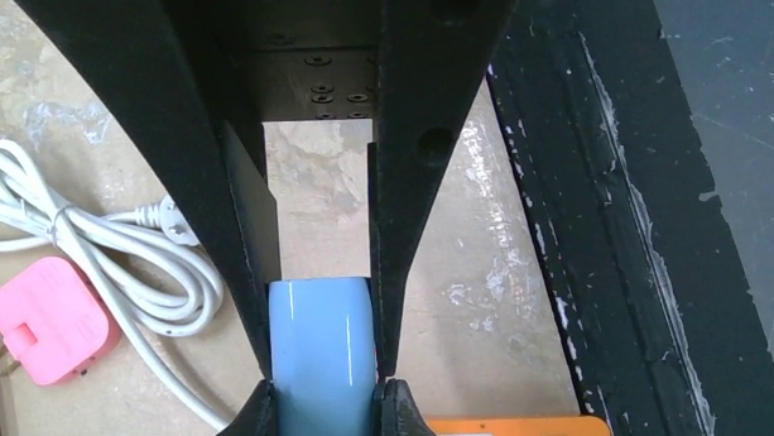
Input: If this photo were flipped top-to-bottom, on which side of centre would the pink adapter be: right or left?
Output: left
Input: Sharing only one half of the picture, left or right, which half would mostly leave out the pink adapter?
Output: right
